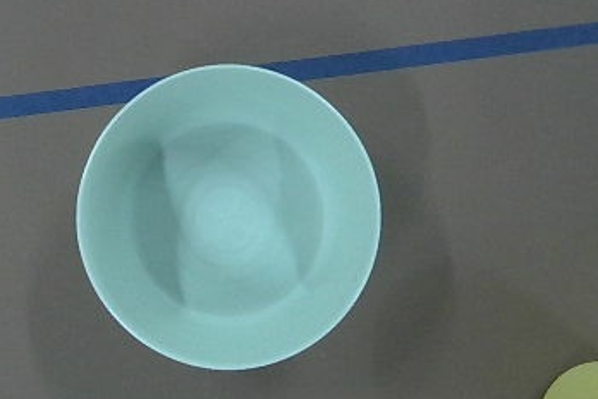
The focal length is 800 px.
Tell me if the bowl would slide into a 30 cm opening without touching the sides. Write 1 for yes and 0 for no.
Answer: 1
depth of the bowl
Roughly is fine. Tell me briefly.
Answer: The bowl appears at a camera distance of 35 cm.
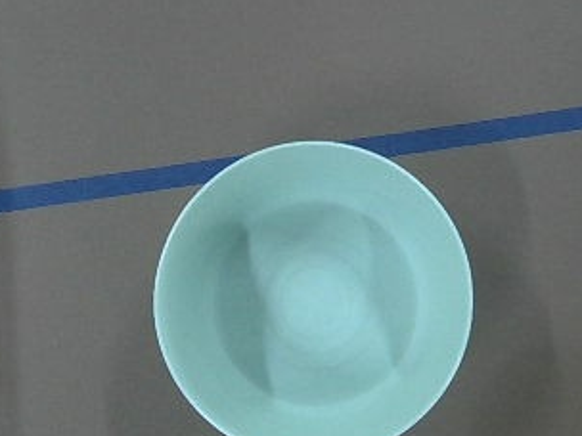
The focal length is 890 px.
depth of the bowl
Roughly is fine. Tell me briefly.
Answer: The bowl appears at a camera distance of 37 cm.
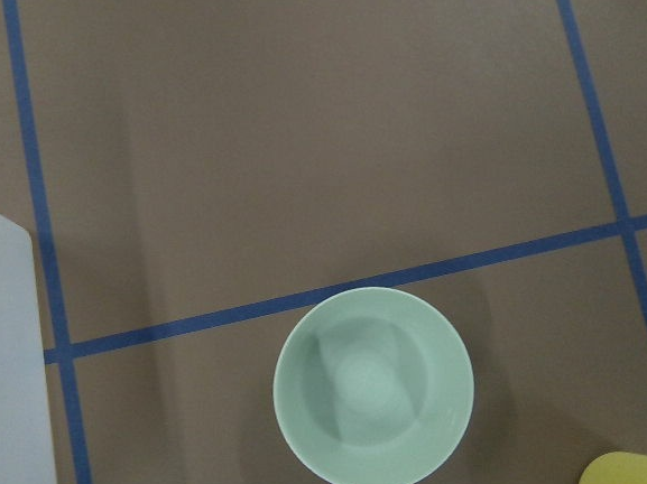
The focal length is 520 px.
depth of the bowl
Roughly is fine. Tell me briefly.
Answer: The bowl appears at a camera distance of 35 cm.
